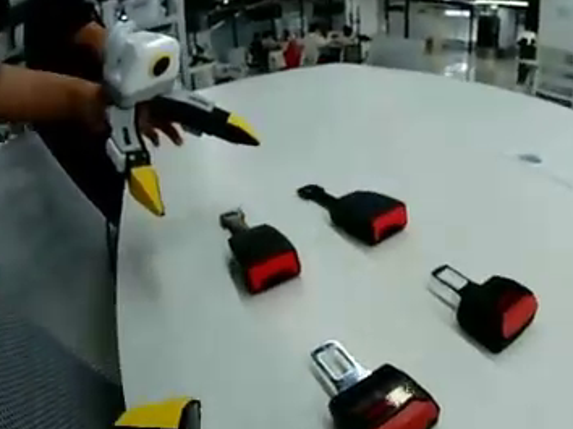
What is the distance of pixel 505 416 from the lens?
14.9 centimetres

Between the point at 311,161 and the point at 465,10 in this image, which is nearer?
the point at 311,161

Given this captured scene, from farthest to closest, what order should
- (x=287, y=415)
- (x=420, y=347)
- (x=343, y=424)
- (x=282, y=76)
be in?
(x=282, y=76) > (x=420, y=347) > (x=287, y=415) > (x=343, y=424)

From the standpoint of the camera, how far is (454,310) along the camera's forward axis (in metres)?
0.235

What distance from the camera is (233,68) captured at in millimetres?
5376

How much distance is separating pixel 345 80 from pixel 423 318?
119.2cm

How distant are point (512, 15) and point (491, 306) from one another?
6.340 meters

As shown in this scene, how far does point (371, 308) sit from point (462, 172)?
291 millimetres

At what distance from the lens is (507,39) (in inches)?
173.59

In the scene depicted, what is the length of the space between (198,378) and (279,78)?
1495 mm

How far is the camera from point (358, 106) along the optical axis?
33.19 inches

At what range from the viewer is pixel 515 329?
185mm

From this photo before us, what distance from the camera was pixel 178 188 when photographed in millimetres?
539

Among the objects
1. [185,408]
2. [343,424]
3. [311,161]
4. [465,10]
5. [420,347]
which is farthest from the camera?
[465,10]

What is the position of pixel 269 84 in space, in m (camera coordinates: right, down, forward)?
(-0.093, -0.537, 1.372)

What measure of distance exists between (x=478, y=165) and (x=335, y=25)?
6.769 meters

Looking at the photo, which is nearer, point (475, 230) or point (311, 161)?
point (475, 230)

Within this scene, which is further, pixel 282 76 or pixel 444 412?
pixel 282 76

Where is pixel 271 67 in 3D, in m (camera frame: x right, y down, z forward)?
(-0.372, -2.474, 5.477)

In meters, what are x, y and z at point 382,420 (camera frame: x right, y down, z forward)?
(0.045, 0.107, 0.150)

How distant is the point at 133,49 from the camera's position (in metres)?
0.289

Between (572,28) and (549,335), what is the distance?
5298 millimetres

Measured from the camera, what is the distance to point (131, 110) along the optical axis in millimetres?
327
